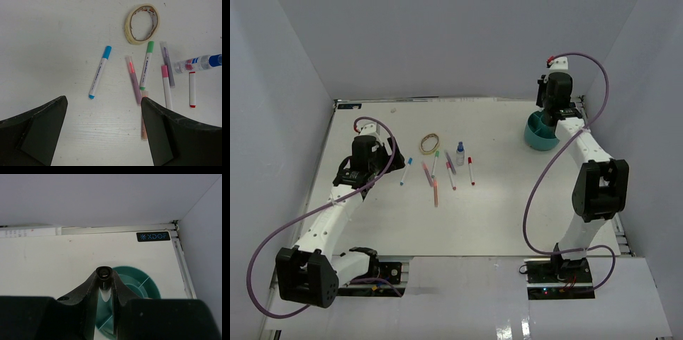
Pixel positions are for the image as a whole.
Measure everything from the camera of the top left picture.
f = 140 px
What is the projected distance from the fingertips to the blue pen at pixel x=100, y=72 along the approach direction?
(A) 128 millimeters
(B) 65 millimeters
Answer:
A
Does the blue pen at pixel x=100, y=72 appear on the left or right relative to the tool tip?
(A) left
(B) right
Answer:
A
